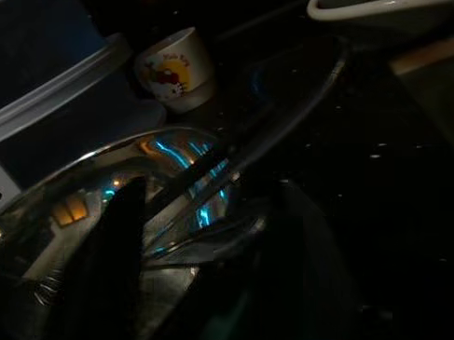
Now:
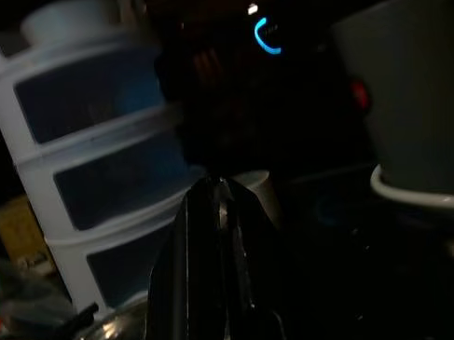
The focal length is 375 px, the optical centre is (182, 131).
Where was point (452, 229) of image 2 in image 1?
[394, 44]
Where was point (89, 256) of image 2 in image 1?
out of view
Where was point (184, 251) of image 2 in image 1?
on the gripper
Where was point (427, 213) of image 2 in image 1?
[368, 31]
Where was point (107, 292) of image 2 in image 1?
[27, 186]
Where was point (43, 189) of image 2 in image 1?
out of view
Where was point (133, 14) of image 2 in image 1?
out of view
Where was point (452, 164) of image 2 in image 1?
out of view
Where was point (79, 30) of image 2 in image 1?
out of view
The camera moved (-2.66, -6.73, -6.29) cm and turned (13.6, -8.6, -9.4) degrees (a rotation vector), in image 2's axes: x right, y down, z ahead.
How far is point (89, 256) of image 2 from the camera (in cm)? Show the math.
Match in image 1: out of view, so can't triangulate
Depth by eye ≈ 44.0 cm
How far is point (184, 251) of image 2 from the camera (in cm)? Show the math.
Match in image 1: it moves with the camera, so can't triangulate
Depth by eye ≈ 7.5 cm
